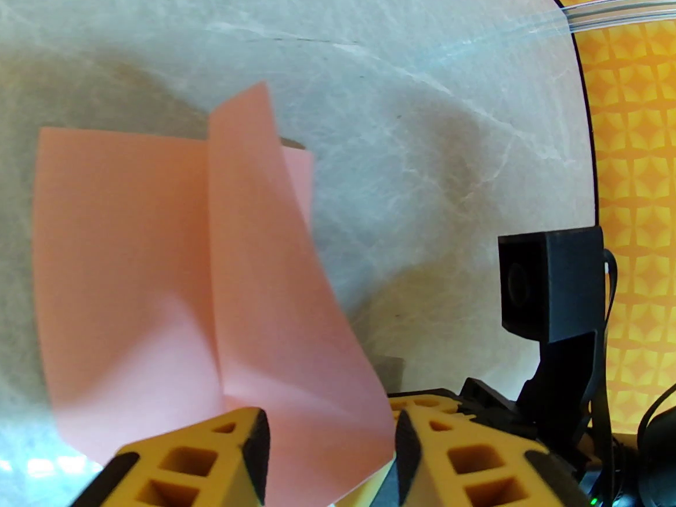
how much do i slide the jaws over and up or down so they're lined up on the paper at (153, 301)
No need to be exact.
left: 2 inches, up: 0 inches
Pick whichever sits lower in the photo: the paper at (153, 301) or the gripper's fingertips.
the gripper's fingertips
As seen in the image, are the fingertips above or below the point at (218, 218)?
below
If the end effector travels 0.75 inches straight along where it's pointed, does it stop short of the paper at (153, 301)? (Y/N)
Y
